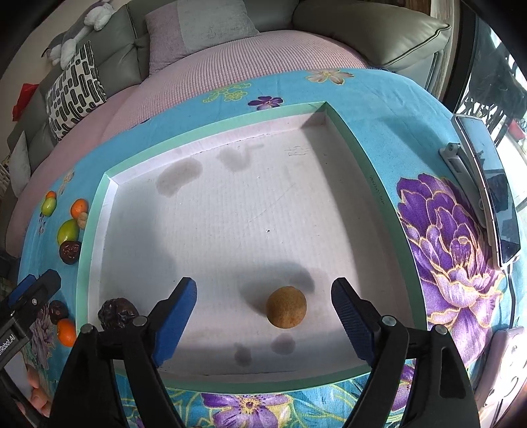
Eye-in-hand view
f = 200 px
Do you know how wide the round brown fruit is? Roughly 2.5 cm.
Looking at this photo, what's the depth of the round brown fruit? Roughly 11.2 cm.
